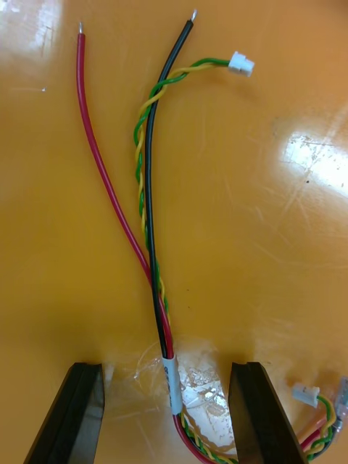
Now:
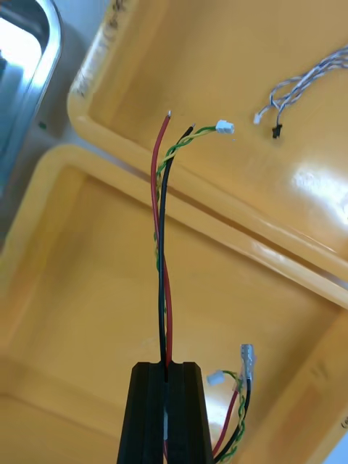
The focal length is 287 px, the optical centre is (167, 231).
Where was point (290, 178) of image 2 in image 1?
out of view
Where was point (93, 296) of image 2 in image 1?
out of view
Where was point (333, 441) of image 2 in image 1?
out of view
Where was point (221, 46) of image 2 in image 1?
out of view
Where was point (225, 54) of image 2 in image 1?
out of view
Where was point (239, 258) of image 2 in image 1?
out of view
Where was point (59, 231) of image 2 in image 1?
out of view
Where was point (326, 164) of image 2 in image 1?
out of view
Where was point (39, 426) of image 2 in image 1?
out of view
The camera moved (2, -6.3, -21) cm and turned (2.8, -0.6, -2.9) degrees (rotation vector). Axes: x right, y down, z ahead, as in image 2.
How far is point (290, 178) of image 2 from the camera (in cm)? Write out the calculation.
Same point in image 1: out of view, so can't triangulate
Estimated depth ≈ 27.8 cm
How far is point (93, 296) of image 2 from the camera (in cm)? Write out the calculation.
Same point in image 1: out of view, so can't triangulate
Estimated depth ≈ 29.7 cm
